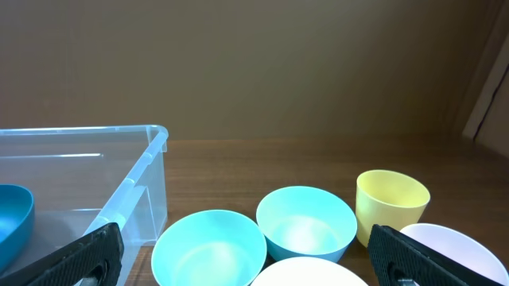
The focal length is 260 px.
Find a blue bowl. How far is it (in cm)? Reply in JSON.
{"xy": [209, 253], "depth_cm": 31.7}
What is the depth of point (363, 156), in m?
0.551
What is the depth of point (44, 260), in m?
0.064
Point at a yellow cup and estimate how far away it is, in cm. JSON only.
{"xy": [393, 195], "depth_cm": 33.7}
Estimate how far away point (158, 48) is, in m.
0.542
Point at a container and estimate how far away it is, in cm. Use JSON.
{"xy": [89, 169], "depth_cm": 36.1}
